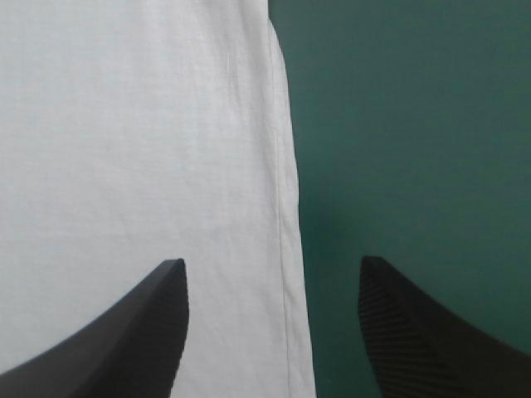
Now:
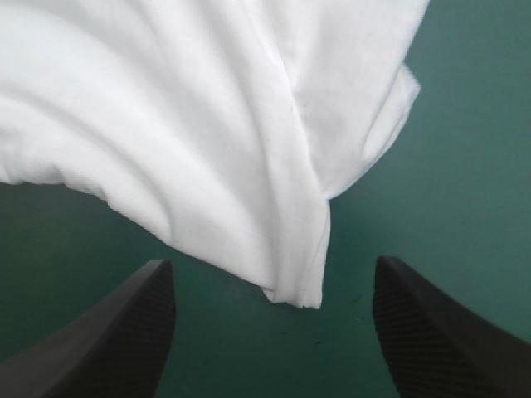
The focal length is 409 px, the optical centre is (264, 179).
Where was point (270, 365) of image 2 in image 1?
out of view
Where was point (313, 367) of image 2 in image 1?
out of view
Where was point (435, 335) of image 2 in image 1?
on the gripper
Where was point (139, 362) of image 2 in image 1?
on the gripper
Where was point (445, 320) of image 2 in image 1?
on the gripper
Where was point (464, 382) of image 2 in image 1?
on the gripper
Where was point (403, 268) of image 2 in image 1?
on the gripper
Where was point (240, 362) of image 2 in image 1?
out of view
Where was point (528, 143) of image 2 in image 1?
[437, 216]
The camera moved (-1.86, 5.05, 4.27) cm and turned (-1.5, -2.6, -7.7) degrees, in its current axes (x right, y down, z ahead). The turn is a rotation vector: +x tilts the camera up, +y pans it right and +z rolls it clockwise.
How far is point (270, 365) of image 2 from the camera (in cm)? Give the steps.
Same point in image 1: out of view, so can't triangulate
Estimated depth ≈ 23.2 cm
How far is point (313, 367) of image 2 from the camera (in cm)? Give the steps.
Same point in image 1: out of view, so can't triangulate
Estimated depth ≈ 23.0 cm
